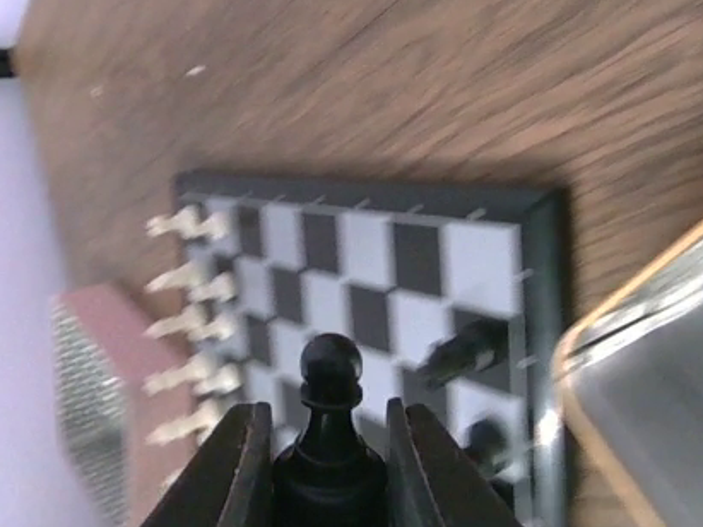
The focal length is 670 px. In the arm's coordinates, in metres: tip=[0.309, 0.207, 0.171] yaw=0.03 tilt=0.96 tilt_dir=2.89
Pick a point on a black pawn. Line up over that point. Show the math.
Black pawn: pixel (330, 442)
Going straight down, the gripper lands at: (329, 442)
Gap right in the image ≈ 0.002 m
Gap up in the image ≈ 0.001 m
Image right, in the arm's axes = (cos(yaw), sin(yaw)) = (cos(0.03), sin(0.03)) = (1.000, 0.030)
Image up, in the arm's axes = (-sin(yaw), cos(yaw)) = (-0.030, 1.000)
Move = gap right × image right + gap up × image up = 0.002 × (1.000, 0.030) + 0.001 × (-0.030, 1.000) = (0.002, 0.001) m
New position = tip + move = (0.309, 0.207) + (0.002, 0.001) = (0.311, 0.208) m
Length of the move = √(0.002² + 0.001²) = 0.002 m
Lined up already (within 0.02 m)? 0.002 < 0.02, so yes
